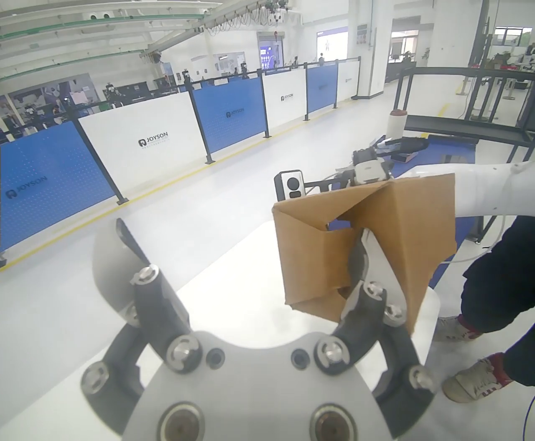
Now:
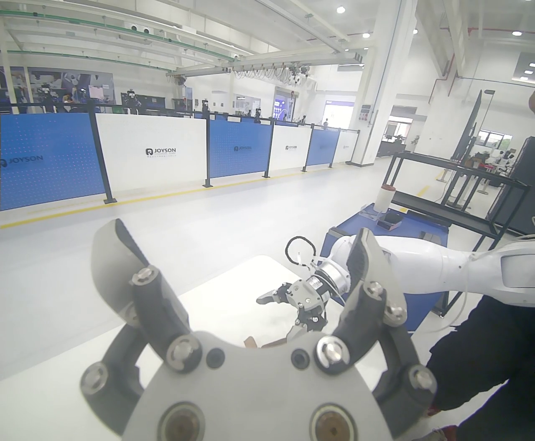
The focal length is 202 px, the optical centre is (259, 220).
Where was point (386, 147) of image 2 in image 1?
[395, 69]
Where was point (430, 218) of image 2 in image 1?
[454, 138]
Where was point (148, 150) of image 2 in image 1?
[140, 141]
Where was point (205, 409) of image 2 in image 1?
on the gripper
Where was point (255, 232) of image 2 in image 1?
[267, 197]
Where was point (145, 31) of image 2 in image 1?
[105, 16]
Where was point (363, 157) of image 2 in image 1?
[369, 87]
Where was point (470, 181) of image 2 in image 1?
[493, 88]
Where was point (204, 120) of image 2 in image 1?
[187, 92]
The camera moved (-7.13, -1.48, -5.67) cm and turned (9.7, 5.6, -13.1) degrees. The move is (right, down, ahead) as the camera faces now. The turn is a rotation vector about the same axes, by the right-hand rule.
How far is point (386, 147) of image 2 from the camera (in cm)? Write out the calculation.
Match in image 1: (395, 69)
Lens distortion: too large to triangulate
Depth ≈ 643.3 cm
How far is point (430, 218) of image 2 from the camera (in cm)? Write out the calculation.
Match in image 1: (454, 138)
Lens distortion: too large to triangulate
Depth ≈ 111.0 cm
